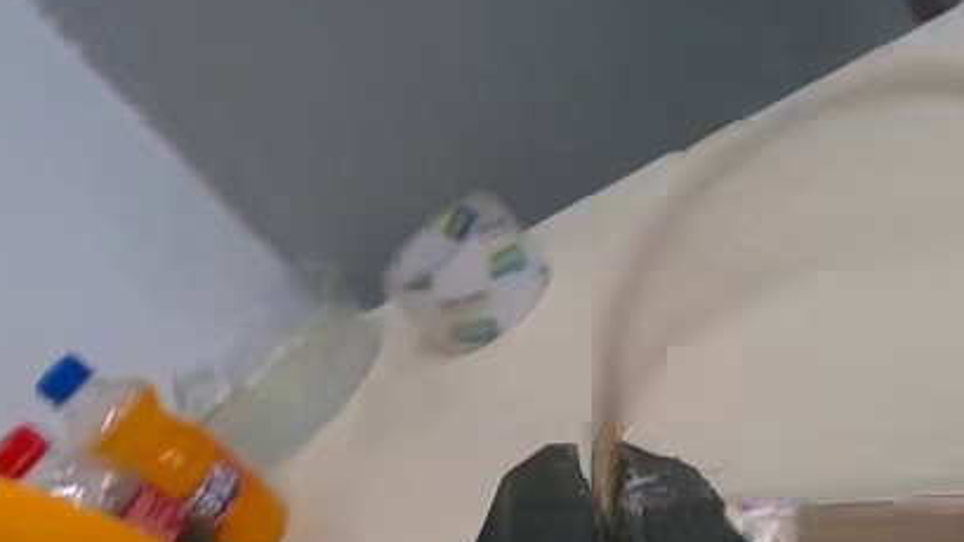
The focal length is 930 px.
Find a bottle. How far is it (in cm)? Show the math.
Pixel: (121, 425)
Edge pixels: (46, 374), (283, 528)
Size in pixels = sqrt((283 - 46)**2 + (528 - 374)**2) = 283 px
Physical size ~ 15.8 cm
Distance = focal length * physical size / size in pixels = 930 * 15.8 / 283 = 51.9 cm
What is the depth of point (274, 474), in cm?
63.1
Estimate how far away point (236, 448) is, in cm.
61.7
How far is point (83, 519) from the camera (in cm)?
32.8
